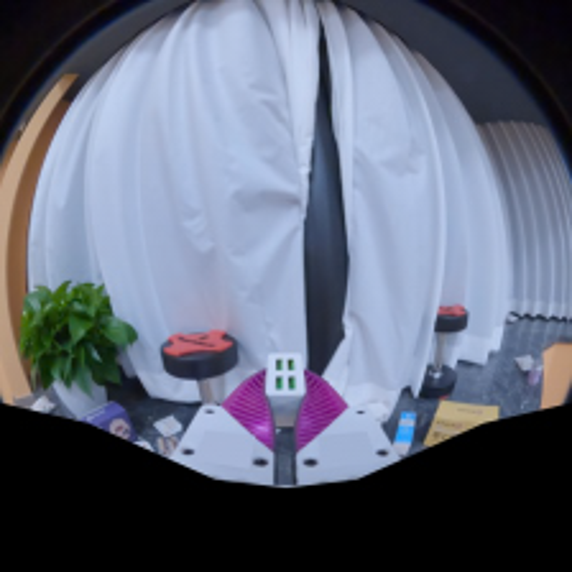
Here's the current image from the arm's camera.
What's the distance from my viewpoint to pixel [389, 381]?
16.8 in
How far apart, point to point, are pixel [185, 297] and pixel [195, 358]?
6.0 in
How far off is pixel [162, 437] from whoever took this picture?
15.6 in
Distance of pixel [363, 162] relative to pixel [389, 381]?
18.6 in
How much distance separates the camera from pixel [218, 315]?
17.9 in
Pixel [195, 358] is how far from the camera?
13.9 in
